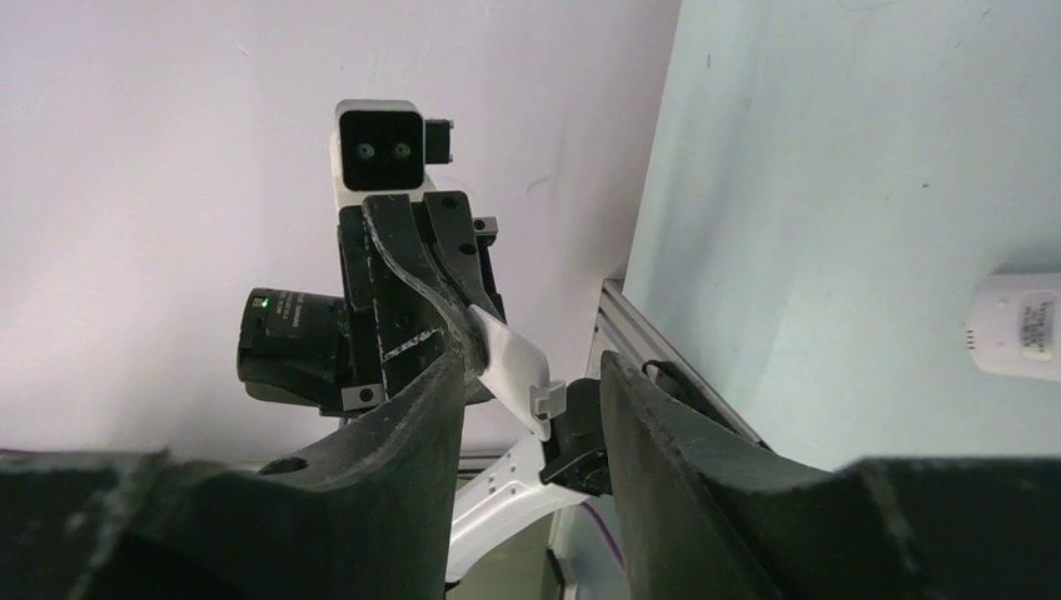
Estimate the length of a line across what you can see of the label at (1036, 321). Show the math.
Physical span ≈ 2.8 cm
Opposite edges: (1035, 360), (1038, 292)
Span in the image = √((1038 − 1035)² + (360 − 292)²) = 68 px
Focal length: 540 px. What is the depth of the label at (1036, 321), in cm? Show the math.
Distance = focal length × physical span ÷ span in the image = 540 × 2.8 ÷ 68 = 22.2 cm
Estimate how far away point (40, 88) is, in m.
0.533
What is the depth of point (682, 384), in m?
0.512
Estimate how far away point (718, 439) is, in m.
0.086
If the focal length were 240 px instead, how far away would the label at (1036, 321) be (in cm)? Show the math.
Distance = focal length × physical span ÷ span in the image = 240 × 2.8 ÷ 68 = 9.9 cm
